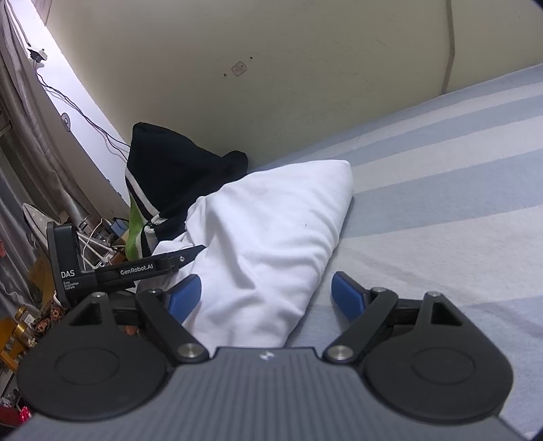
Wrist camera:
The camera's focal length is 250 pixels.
Find which of point (132, 314) and point (317, 398) lies farther from the camera. Answer in JSON.
Answer: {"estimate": "point (132, 314)"}
Point (452, 314): how much farther than point (301, 405), in centimeters? No need to be exact. Answer in JSON.
Answer: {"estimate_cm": 3}
Which of point (77, 322) and point (123, 237) is the camera farther from? Answer in JSON.
Answer: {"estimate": "point (123, 237)"}
What's the depth to point (365, 321), in centimeters? No need to be exact. Answer in JSON.
Answer: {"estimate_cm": 7}
